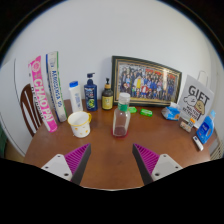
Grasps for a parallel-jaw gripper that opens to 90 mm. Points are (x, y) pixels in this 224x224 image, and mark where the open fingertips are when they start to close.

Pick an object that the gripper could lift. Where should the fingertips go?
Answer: [[115, 102], [131, 105]]

